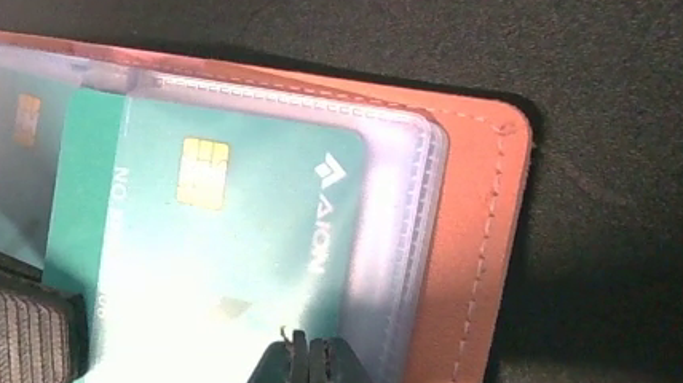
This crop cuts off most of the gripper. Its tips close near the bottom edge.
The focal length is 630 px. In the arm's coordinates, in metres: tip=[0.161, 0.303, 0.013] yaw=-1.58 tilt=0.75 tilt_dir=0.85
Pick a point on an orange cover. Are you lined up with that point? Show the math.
Orange cover: pixel (474, 235)
Where the gripper would land, going straight down: (310, 374)
Offset right in the image ≈ 0.025 m
Offset up in the image ≈ 0.022 m
Image right, in the arm's axes = (cos(yaw), sin(yaw)) = (cos(-1.58), sin(-1.58)) = (-0.009, -1.000)
Image up, in the arm's axes = (-sin(yaw), cos(yaw)) = (1.000, -0.009)
Move = offset right × image right + offset up × image up = 0.025 × (-0.009, -1.000) + 0.022 × (1.000, -0.009) = (0.022, -0.025) m
Target = tip + move = (0.161, 0.303) + (0.022, -0.025) = (0.183, 0.278) m
Distance to move = √(0.022² + (-0.025)²) = 0.033 m
Lined up (within 0.02 m)? 0.033 ≥ 0.02, so no
